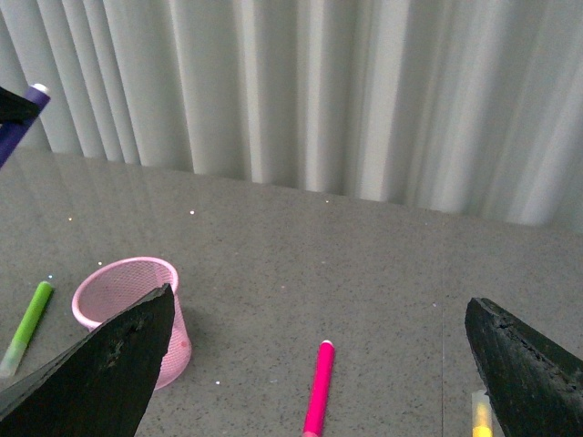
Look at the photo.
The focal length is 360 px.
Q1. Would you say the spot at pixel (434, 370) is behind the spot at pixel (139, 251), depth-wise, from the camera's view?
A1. no

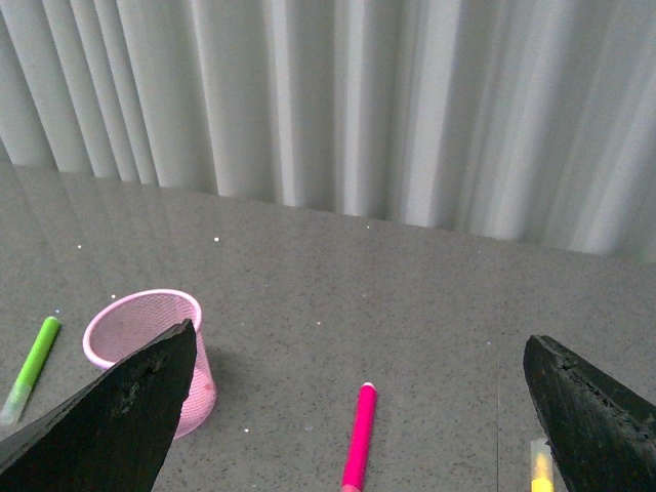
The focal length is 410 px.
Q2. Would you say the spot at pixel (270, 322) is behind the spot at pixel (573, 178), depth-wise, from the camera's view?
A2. no

